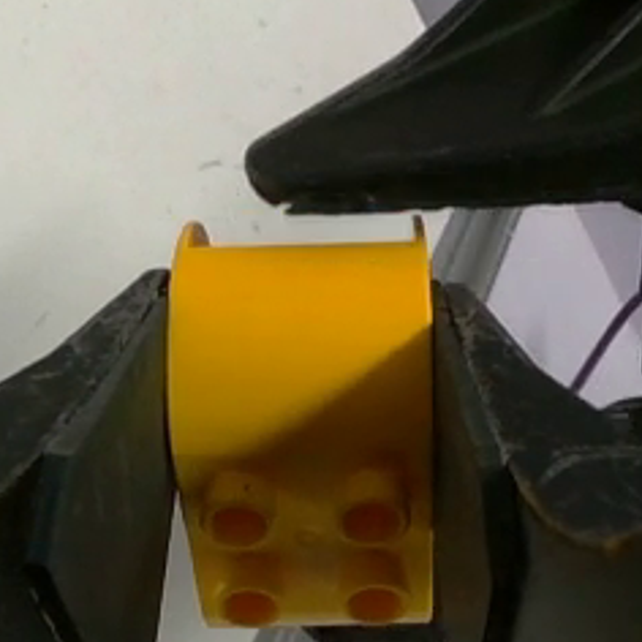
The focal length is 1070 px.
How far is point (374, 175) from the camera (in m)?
0.136
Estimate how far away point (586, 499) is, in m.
0.073
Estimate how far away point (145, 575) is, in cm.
10.8
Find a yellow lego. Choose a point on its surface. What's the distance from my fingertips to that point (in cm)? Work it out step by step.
Where the fingertips would meet: at (308, 301), depth ~ 14.9 cm
Yellow lego: at (297, 341), depth ~ 12.6 cm
Forward = object depth - fingertip depth = 12.6 - 14.9 = -2.3 cm
Right of the fingertips ~ 0.0 cm
Down from the fingertips ~ 0.2 cm
Total distance = sqrt(forward**2 + right**2 + down**2) = sqrt((-2.3)**2 + 0.0**2 + 0.2**2) = 2.3 cm
